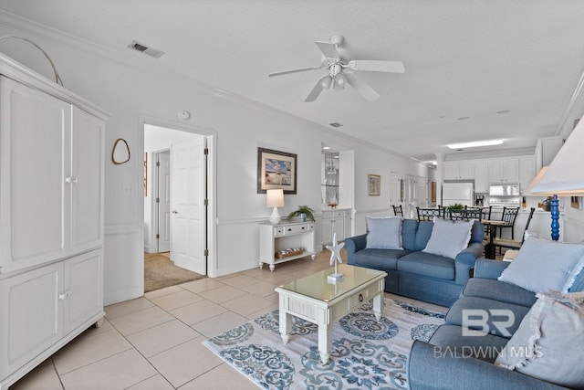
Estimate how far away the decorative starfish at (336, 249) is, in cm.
249.2
